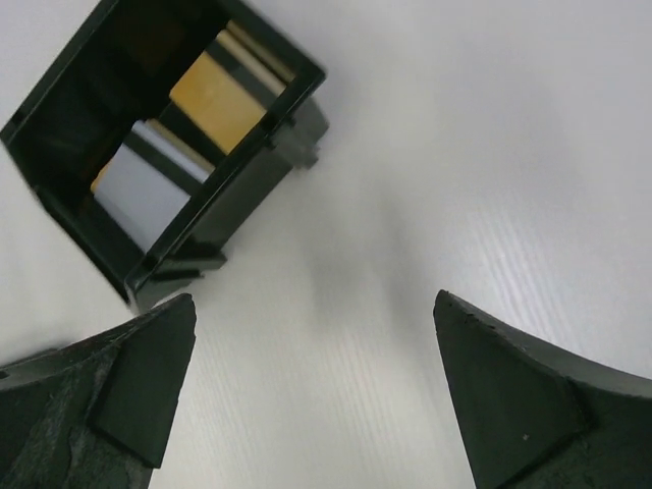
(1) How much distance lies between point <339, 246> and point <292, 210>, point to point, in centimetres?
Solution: 4 centimeters
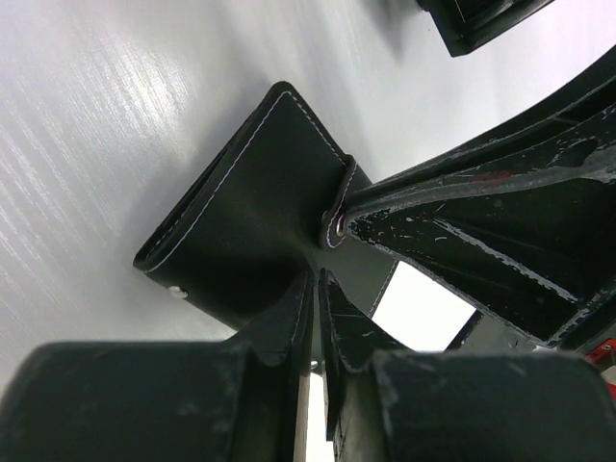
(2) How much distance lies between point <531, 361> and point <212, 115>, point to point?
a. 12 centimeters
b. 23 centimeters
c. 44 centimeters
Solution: a
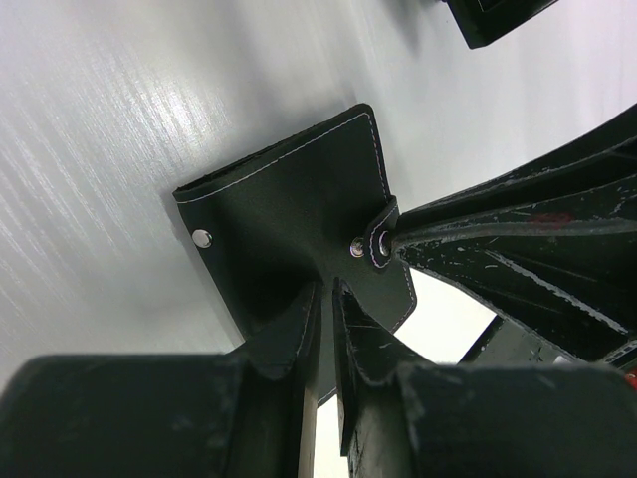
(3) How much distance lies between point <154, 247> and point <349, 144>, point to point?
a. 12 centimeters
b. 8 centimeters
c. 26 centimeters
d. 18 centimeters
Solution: b
